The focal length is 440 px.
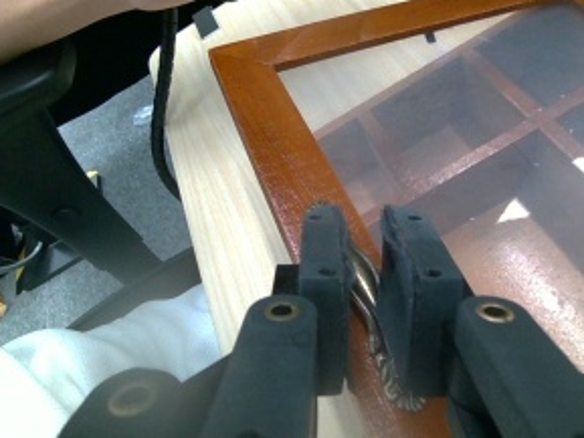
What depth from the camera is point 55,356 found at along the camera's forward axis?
1.101ft

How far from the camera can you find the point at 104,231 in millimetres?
492

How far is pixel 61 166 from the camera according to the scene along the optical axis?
412mm

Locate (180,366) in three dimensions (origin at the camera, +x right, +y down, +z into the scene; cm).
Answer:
(-8.1, 10.9, 33.2)

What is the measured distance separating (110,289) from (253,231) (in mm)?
1137

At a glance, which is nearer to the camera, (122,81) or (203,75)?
(203,75)

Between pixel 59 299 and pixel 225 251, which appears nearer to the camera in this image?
pixel 225 251

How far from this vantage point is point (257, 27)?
1.351ft

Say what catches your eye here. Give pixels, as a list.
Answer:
- glass-paned lid (542, 176)
- small twisted metal handle (370, 307)

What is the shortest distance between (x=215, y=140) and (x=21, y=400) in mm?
218

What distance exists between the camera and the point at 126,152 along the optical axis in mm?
1593

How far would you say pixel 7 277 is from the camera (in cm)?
150.3

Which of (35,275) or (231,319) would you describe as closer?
(231,319)

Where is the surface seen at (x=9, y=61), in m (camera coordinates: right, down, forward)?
(-0.211, -0.118, 0.341)

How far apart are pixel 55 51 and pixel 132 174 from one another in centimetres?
123.5

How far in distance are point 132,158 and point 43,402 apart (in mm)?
1378

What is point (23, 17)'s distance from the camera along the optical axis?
12.17 inches

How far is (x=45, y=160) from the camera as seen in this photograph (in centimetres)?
39.9
